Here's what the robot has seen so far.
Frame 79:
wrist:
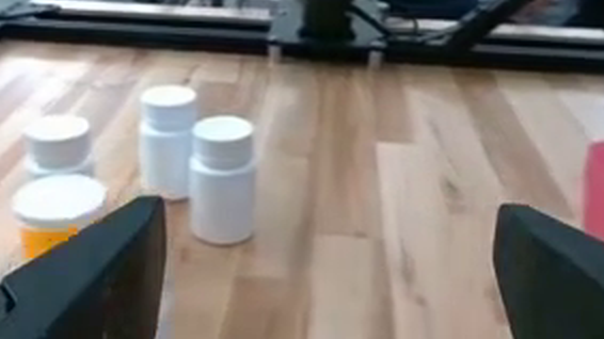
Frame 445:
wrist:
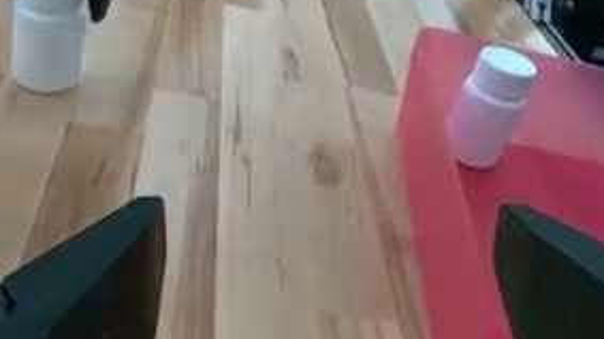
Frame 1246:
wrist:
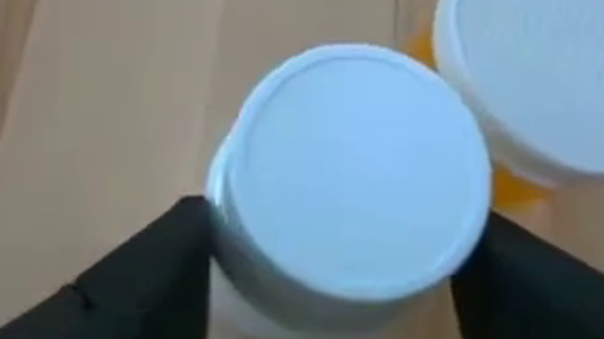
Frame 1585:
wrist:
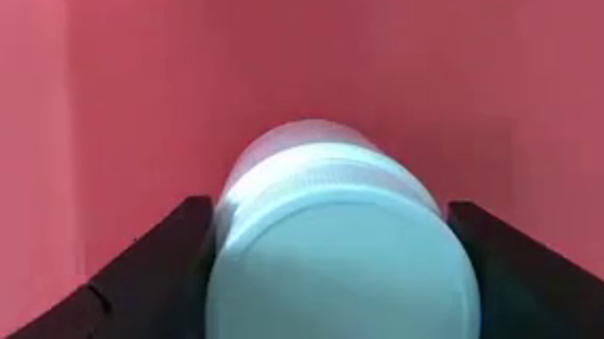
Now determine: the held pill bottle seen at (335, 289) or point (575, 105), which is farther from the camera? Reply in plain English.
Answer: Point (575, 105).
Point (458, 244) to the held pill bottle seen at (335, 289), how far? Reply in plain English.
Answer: Best guess: 0.6in.
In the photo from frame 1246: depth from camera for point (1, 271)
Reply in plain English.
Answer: Estimated at 5.6in.
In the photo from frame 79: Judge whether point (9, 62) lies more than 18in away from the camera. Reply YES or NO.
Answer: YES
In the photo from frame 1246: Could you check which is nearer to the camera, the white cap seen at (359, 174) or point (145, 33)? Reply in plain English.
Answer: The white cap seen at (359, 174) is nearer the lens.
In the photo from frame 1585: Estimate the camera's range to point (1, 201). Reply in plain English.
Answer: The camera is 6.5in from point (1, 201).
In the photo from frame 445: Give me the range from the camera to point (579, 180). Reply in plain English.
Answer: Point (579, 180) sits about 18.8in away.
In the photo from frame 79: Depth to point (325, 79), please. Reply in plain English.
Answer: Maybe 27.3in.
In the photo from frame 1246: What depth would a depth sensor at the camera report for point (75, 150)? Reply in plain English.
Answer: It's about 6.0in away.
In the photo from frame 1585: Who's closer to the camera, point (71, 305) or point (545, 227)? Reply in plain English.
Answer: It's point (71, 305).
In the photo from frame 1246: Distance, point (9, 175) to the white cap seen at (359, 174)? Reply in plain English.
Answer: The distance is about 3.6in.
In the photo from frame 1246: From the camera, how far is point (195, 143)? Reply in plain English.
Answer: The camera is 6.3in from point (195, 143).
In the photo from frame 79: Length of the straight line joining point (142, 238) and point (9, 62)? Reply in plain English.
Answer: That's roughly 26.8in.
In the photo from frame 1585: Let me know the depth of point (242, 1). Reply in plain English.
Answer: Maybe 6.4in.
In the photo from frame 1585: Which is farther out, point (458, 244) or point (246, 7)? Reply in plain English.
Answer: The farther one is point (246, 7).
